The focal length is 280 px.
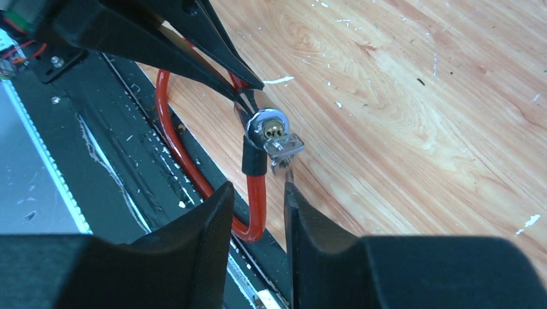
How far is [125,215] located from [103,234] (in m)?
0.031

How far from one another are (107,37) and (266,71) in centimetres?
20.4

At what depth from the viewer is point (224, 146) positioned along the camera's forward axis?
29.6 cm

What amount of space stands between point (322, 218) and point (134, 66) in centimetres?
34.0

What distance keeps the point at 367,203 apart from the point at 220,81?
0.172 metres

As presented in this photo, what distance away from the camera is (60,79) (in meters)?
0.354

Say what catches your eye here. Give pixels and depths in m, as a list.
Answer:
- key [284,144]: 0.136 m

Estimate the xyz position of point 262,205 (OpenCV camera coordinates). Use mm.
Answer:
(-6, 38, 200)

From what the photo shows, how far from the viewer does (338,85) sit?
290 millimetres

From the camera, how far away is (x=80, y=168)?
0.316 m

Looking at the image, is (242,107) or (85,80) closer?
(242,107)

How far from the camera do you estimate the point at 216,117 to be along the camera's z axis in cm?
30.6

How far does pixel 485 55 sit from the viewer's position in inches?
10.68

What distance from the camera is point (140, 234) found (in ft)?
0.934

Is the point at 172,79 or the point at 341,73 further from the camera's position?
the point at 172,79

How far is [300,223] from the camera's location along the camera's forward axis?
0.090 meters

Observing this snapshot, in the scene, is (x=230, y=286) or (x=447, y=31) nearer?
(x=230, y=286)

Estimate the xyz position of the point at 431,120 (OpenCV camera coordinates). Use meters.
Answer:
(0.155, -0.031, 0.265)
